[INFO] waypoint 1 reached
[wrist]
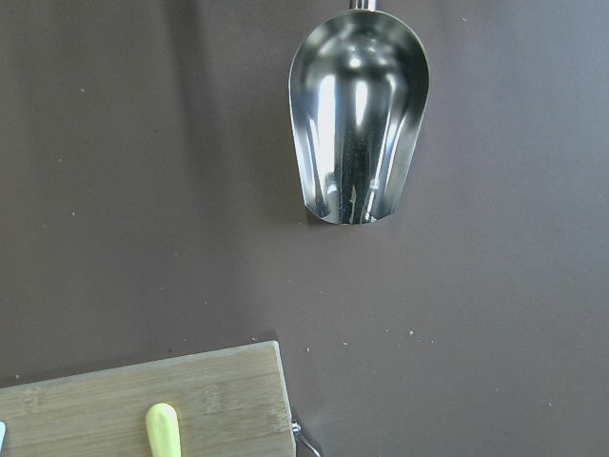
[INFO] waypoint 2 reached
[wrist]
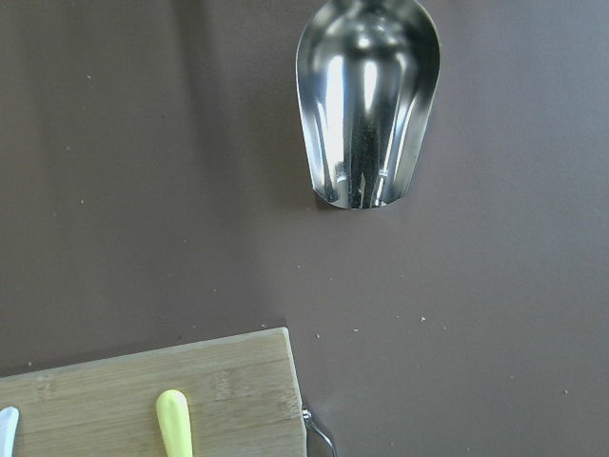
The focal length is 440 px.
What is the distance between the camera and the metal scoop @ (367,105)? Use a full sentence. The depth of the metal scoop @ (367,105) is 31.0 cm.
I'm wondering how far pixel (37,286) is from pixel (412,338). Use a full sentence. Measured point to point, pixel (412,338) and pixel (37,286) are 29.4 cm apart.
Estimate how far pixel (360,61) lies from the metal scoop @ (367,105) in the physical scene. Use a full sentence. Pixel (360,61) lies at a distance from the metal scoop @ (367,105) of about 3.1 cm.
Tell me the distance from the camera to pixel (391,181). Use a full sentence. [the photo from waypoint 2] In camera coordinates, pixel (391,181) has a depth of 31.5 cm.
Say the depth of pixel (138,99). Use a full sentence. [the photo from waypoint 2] From the lens, pixel (138,99) is about 33.9 cm away.
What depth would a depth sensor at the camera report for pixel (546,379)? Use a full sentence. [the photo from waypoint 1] The range from the camera to pixel (546,379) is 34.1 cm.
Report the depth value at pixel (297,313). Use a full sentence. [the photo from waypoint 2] The picture puts pixel (297,313) at a depth of 33.8 cm.
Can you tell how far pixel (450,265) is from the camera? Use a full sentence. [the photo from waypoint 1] Pixel (450,265) has a depth from the camera of 34.1 cm.
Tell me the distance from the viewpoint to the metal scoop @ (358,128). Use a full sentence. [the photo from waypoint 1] The metal scoop @ (358,128) is at a depth of 31.7 cm.
